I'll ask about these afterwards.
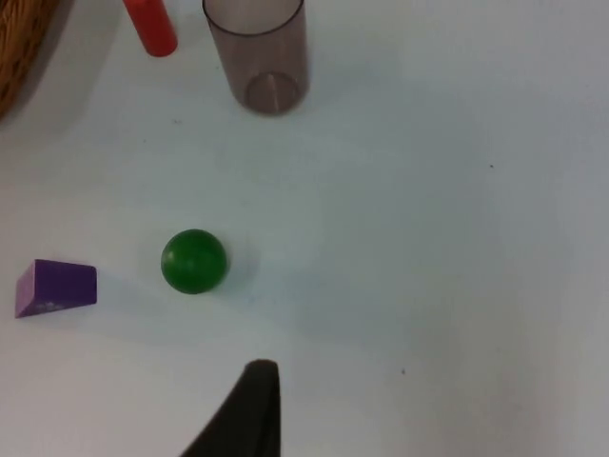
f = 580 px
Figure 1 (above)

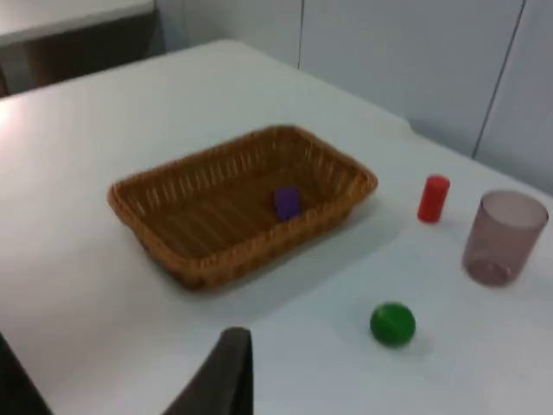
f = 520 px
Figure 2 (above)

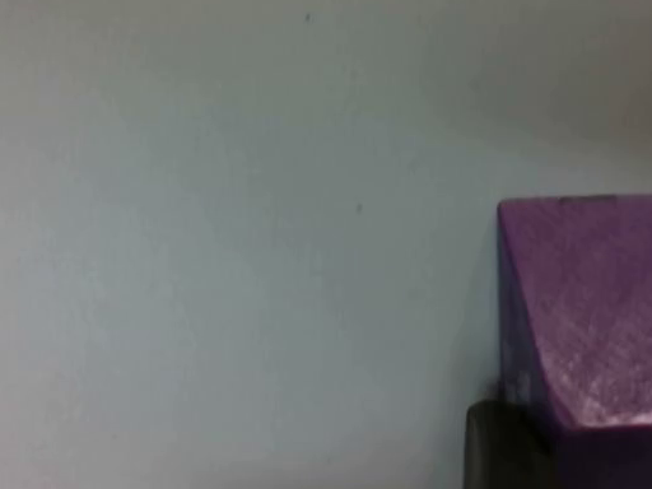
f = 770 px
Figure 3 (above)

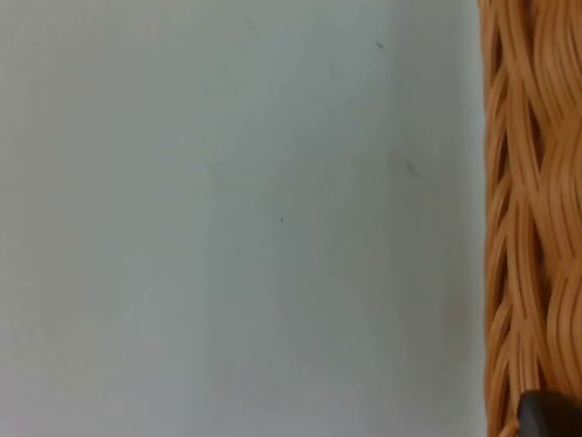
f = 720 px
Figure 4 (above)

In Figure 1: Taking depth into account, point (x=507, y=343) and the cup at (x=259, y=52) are 10.0 in apart.
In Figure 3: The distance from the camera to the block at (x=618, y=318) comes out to 4.1 in.
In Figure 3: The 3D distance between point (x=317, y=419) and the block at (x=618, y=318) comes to 2.0 in.
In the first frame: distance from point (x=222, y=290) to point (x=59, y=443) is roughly 5.6 in
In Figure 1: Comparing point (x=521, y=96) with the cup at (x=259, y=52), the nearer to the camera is the cup at (x=259, y=52).
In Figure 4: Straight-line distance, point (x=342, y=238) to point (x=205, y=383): 3.6 in.
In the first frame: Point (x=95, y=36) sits 20.5 in from the camera.
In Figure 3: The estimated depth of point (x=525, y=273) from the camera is 4.4 in.
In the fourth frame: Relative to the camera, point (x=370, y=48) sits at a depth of 13.9 in.
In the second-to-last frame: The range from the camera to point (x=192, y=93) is 4.8 in.
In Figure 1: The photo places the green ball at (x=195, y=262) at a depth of 15.1 in.
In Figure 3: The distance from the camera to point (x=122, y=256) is 4.9 in.
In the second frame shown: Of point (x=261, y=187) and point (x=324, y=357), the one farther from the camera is point (x=261, y=187).
